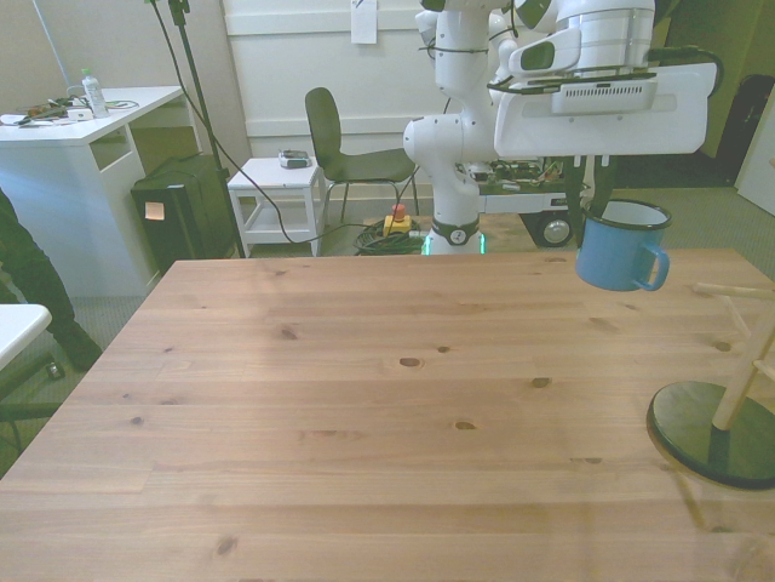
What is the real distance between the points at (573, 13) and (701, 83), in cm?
13.4
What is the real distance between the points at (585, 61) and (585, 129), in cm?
6.5
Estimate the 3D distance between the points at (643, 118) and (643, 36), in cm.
7.1
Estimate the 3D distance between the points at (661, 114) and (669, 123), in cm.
1.1
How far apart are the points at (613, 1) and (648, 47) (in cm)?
5.6
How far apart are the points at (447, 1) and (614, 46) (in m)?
0.51
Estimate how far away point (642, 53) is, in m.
0.43
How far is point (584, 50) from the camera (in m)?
0.43
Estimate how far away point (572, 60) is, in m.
0.44
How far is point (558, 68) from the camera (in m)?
0.45
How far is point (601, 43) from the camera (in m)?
0.42
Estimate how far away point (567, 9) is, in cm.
44.1
